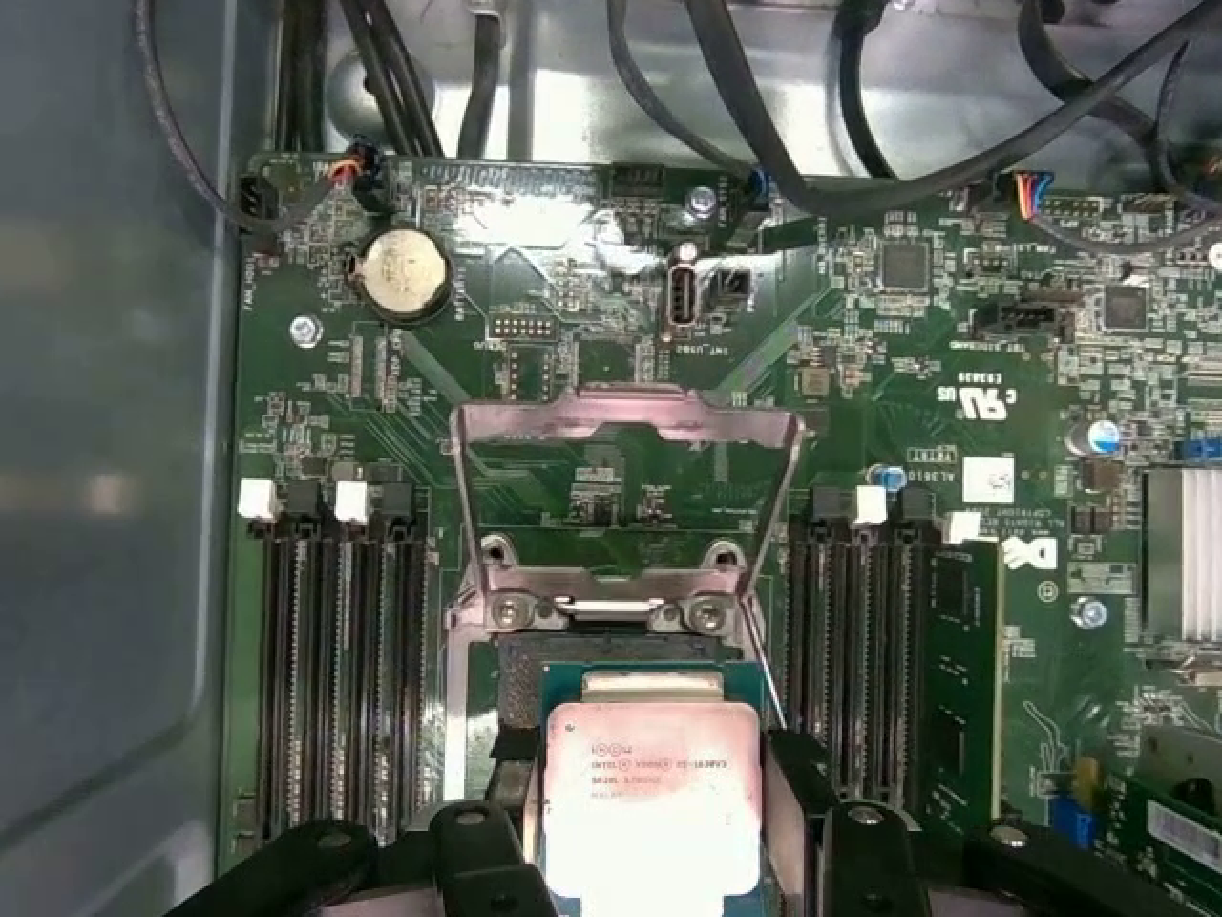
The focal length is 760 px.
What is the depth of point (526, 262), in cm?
18.5
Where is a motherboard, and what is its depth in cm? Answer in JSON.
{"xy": [905, 428], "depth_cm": 18.8}
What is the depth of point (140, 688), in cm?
14.7
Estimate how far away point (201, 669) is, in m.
0.171
